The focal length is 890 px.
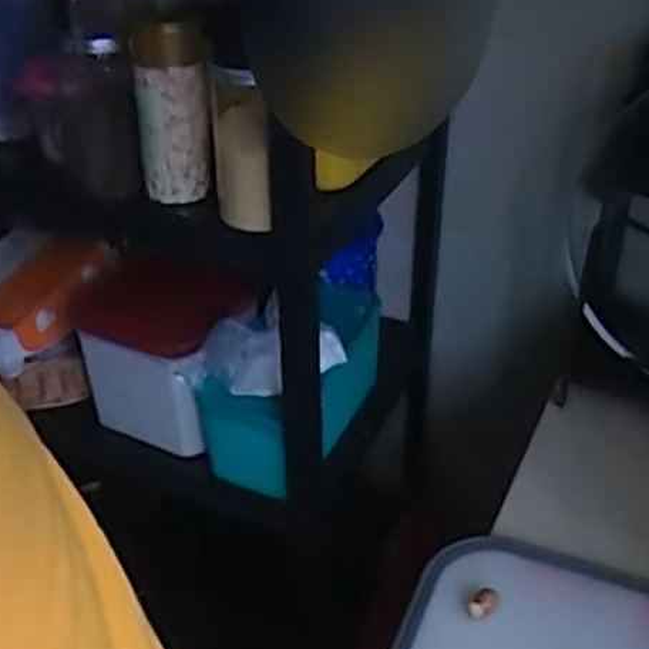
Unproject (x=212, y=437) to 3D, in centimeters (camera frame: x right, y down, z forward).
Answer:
(-12.3, 12.5, 99.7)

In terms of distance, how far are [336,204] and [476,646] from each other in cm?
40.7

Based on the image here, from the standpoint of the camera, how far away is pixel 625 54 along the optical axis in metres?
0.87

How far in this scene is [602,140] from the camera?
3.244 ft

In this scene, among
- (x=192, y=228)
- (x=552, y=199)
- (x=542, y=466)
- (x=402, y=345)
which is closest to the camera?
(x=192, y=228)

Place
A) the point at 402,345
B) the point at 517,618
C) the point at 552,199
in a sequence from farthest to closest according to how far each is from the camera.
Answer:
the point at 402,345 > the point at 552,199 > the point at 517,618

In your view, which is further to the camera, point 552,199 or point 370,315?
point 552,199

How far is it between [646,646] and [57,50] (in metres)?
0.73

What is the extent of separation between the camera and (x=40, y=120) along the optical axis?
927 millimetres

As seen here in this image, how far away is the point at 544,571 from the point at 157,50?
1.894 ft

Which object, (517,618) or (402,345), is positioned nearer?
(517,618)

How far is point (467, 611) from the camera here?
2.426 feet

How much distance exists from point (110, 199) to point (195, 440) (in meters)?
0.29

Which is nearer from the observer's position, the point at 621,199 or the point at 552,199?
the point at 621,199

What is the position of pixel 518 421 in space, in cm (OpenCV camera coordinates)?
(29.5, 14.7, 135.1)

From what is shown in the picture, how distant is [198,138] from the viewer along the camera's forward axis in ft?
2.69

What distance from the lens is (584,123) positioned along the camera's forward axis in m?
1.00

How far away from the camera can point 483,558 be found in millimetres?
781

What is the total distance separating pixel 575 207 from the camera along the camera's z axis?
110.3 cm

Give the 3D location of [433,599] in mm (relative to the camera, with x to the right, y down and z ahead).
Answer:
(91, 230, 755)

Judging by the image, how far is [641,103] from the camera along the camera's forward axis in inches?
34.87

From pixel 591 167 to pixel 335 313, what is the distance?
1.139ft

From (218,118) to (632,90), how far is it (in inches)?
16.99
